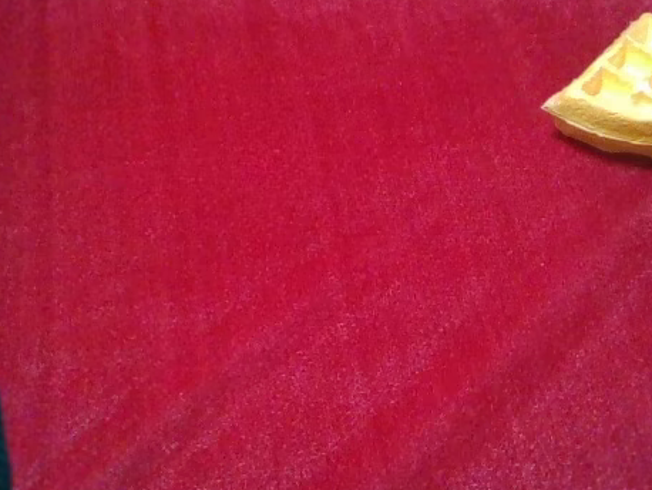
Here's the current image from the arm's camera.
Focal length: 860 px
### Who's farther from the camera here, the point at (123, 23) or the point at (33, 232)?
point at (123, 23)

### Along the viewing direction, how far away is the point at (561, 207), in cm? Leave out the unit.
42.3

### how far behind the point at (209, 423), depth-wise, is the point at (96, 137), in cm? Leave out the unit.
7.8

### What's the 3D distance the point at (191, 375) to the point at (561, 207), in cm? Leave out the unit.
19.4

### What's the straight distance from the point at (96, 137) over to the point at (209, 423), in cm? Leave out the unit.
16.8

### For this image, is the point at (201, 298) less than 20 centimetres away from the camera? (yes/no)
no

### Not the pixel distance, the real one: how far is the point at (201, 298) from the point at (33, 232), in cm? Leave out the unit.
9.0

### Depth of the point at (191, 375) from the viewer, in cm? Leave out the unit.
38.0

